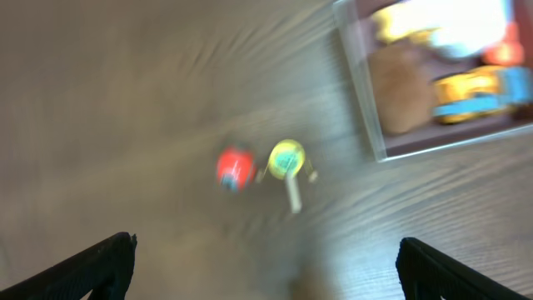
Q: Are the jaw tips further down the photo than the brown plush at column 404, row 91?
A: yes
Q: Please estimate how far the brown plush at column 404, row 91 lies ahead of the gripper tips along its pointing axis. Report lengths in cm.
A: 22.7 centimeters
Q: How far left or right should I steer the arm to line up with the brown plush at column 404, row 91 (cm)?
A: 15.1 centimeters right
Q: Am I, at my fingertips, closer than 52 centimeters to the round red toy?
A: yes
